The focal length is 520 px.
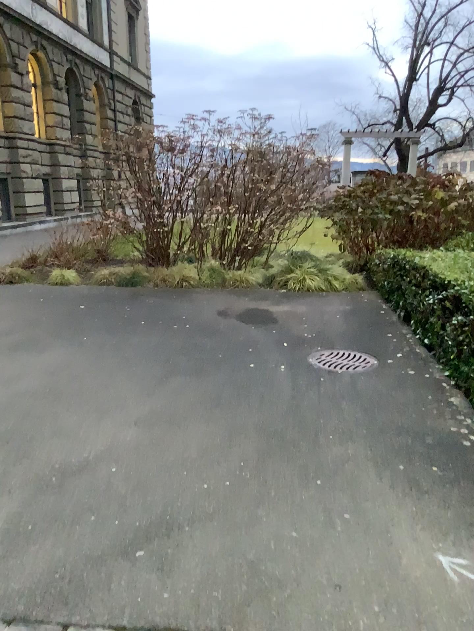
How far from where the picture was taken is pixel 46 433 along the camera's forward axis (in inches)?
130

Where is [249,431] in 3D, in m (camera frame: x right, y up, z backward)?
(0.09, -0.80, -3.40)

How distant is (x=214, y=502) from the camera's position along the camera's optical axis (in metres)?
2.61

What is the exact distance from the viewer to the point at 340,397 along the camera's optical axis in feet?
13.0

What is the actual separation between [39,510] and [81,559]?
46 cm

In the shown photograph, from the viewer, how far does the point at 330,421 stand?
355 cm

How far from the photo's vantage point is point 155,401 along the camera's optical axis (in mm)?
3828

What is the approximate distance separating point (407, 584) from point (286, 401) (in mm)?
1875

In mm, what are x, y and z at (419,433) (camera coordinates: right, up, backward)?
(1174, -802, -3354)

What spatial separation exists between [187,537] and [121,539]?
293 millimetres

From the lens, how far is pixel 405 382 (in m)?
4.25

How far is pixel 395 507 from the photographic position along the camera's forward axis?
257 cm

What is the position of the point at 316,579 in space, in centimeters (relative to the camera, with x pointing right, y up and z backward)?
(32, -108, -210)

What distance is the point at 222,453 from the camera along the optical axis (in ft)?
10.2

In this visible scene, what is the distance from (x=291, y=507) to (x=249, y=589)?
0.58 metres

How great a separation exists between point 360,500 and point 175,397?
5.63 feet

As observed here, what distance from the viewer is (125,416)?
3572 millimetres
